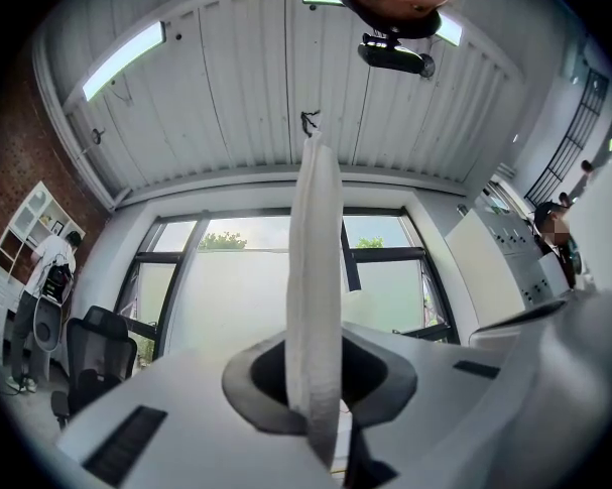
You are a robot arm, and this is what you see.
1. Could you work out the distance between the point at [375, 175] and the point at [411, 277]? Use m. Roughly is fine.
Around 1.2 m
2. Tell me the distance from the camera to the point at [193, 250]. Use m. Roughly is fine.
Around 1.5 m
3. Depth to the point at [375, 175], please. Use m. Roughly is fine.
Around 1.5 m
